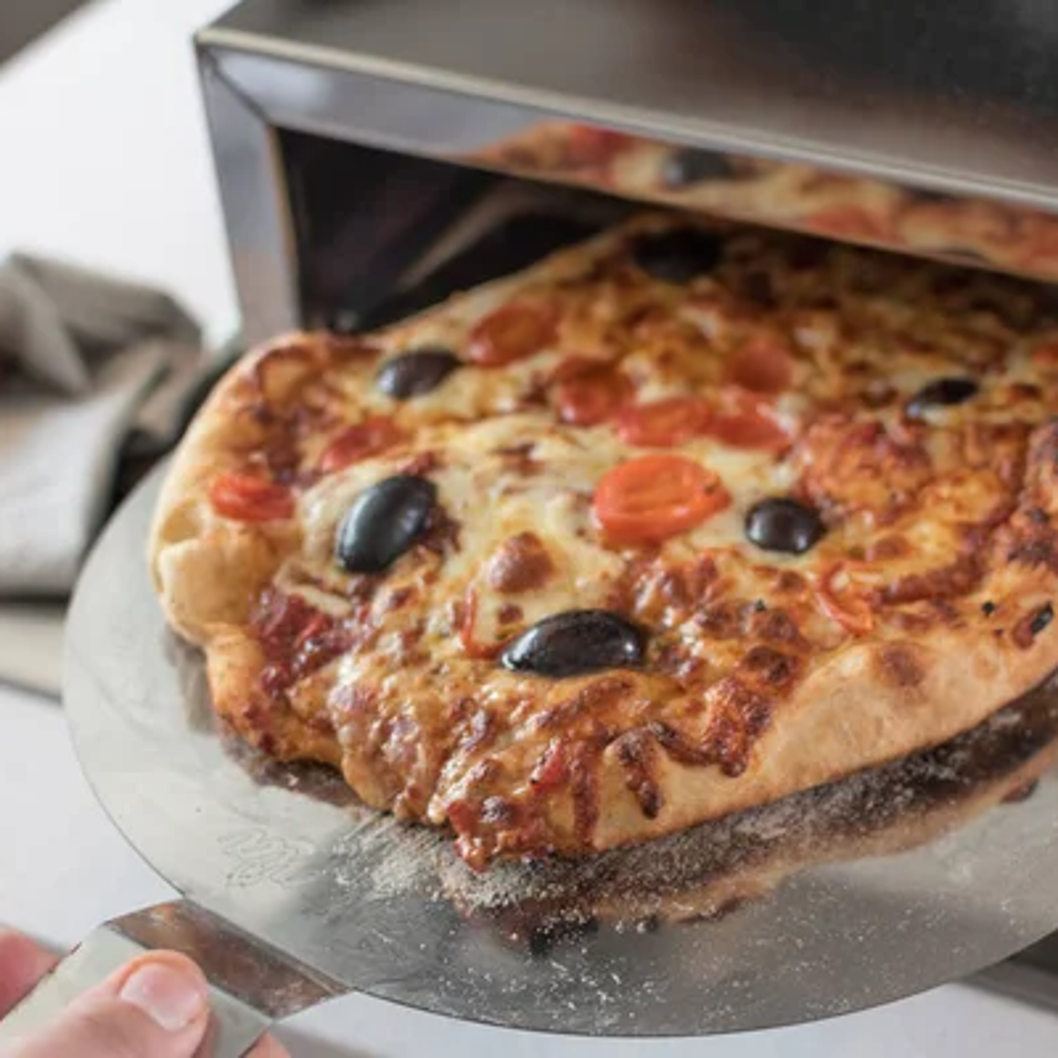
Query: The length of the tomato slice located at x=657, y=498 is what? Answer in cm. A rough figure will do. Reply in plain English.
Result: 3 cm.
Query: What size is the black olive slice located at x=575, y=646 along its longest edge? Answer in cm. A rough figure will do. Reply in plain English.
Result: Estimated 4 cm.
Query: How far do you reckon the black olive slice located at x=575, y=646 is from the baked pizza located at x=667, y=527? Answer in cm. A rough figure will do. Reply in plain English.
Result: Somewhere around 5 cm.
